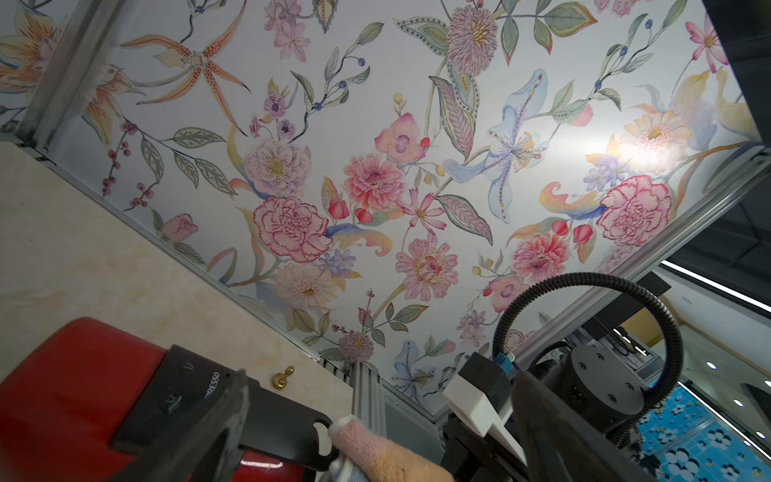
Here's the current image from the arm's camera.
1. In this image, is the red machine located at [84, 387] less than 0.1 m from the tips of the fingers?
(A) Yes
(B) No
B
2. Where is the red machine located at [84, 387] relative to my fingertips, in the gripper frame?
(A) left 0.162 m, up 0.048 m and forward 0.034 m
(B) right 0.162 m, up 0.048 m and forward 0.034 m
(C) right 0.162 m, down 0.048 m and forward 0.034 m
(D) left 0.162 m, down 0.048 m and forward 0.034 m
D
